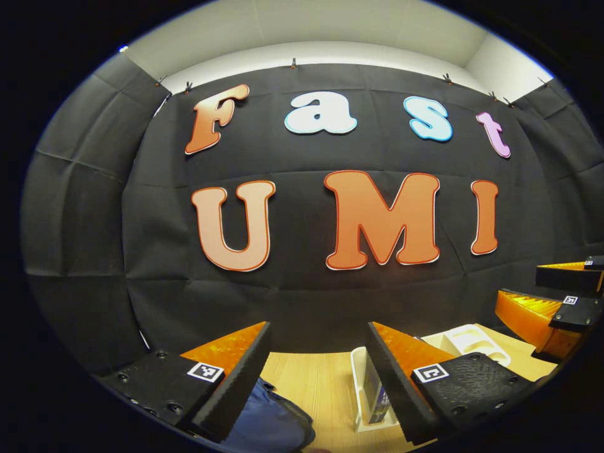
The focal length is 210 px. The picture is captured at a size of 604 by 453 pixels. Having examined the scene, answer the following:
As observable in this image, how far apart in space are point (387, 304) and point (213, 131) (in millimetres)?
961

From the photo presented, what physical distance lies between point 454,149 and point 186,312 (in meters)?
1.26

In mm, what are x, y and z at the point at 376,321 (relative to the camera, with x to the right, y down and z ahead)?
(255, 375, 594)

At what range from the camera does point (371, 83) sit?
583 millimetres

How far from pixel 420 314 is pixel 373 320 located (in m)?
0.18

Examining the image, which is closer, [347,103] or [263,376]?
[263,376]

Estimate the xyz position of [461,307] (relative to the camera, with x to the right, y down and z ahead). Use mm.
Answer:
(616, 361, 538)

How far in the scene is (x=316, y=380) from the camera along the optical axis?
18.05 inches

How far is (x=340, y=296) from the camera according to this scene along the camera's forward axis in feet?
1.97

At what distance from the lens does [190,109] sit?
68.4cm

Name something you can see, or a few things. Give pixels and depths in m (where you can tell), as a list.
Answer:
- bench [319,384]: 0.438 m
- blue schoolbag [269,421]
- white bookshelf [367,396]

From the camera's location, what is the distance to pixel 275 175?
0.61 metres

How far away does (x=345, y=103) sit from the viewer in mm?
595

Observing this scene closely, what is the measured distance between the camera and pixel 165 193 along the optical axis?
644 mm

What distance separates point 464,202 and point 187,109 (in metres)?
1.25

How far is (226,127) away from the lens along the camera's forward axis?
2.121ft

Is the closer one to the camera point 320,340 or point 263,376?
point 263,376
